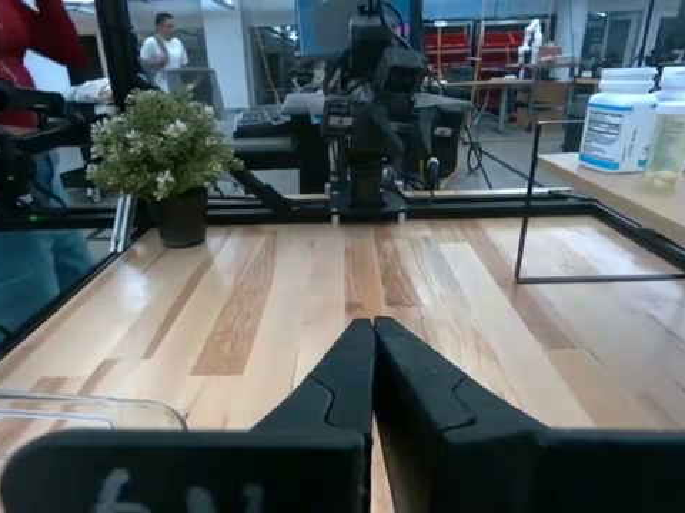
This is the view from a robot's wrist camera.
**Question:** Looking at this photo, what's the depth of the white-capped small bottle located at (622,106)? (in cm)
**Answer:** It's roughly 37.4cm from the lens.

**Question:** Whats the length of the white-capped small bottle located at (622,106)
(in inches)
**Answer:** 3.2in.

